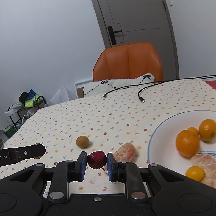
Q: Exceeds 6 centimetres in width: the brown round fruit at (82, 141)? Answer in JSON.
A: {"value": false}
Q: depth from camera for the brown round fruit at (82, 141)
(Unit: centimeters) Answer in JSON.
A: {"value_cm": 27.9}
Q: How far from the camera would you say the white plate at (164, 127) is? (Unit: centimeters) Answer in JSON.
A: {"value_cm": 21.8}
